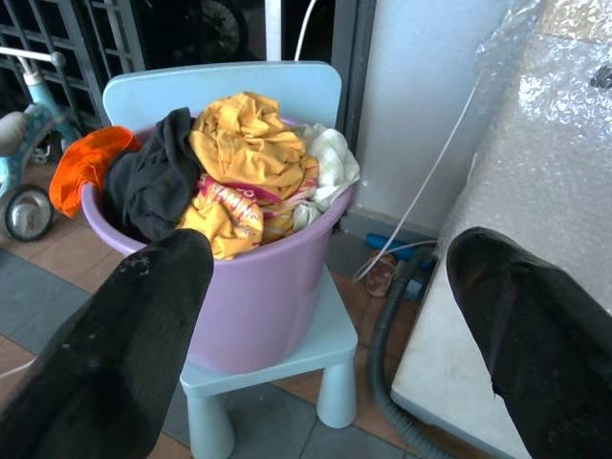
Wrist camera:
[INFO] the spot at pixel (120, 273) distance from lens (centimetres): 7.1
[INFO] camera-to-purple bucket @ (257, 287) distance (centimetres): 40.4
[INFO] the spot at pixel (571, 24) z-depth (centimetres): 30.3
[INFO] measured distance the purple bucket @ (257, 287) to the spot at pixel (90, 139) (centimetres): 28.0
[INFO] camera distance difference the spot at pixel (358, 262) vs the spot at pixel (249, 426) (centimetres): 31.5
[INFO] camera-to-spot at pixel (96, 203) distance (centimetres): 41.7
